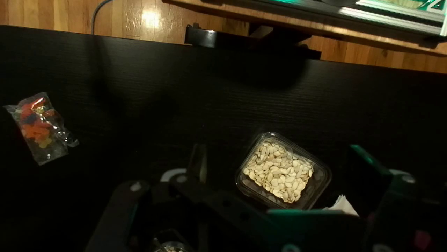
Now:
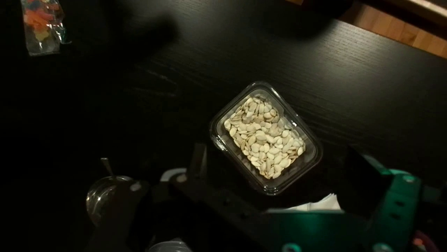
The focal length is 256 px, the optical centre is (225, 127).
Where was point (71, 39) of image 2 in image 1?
[76, 138]
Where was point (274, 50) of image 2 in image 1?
[265, 97]
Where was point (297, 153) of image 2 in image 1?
[309, 175]
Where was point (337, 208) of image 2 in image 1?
[348, 204]
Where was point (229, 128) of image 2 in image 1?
[248, 173]
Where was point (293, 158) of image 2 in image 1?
[306, 179]
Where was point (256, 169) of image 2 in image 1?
[280, 198]
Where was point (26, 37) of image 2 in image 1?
[32, 150]
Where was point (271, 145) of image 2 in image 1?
[286, 175]
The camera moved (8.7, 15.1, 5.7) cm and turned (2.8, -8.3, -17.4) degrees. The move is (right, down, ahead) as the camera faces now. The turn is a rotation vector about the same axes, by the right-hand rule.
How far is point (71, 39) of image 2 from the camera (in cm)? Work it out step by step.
Same point in image 1: (76, 138)
Lens distortion: small
Corrected for the turn = (76, 138) rotated by (-2.8, 8.3, 17.4) degrees = (123, 113)
Disparity in y = 113 - 39 = 74 px
Pixels from centre = 113 - 127 = -14 px
Depth = (focal length * move down - pixels from centre * move ahead) / disparity = (256 * 15.1 - (-14) * 5.7) / 74 = (3865.6 - (-79.8)) / 74 = 3945.4 / 74 = 53.3 cm
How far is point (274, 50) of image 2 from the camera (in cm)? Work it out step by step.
Same point in image 1: (265, 97)
Lens distortion: small
Corrected for the turn = (265, 97) rotated by (-2.8, 8.3, 17.4) degrees = (309, 128)
Disparity in y = 128 - 50 = 78 px
Pixels from centre = 128 - 127 = 1 px
Depth = (focal length * move down - pixels from centre * move ahead) / disparity = (256 * 15.1 - 1 * 5.7) / 78 = (3865.6 - 5.7) / 78 = 3859.9 / 78 = 49.5 cm
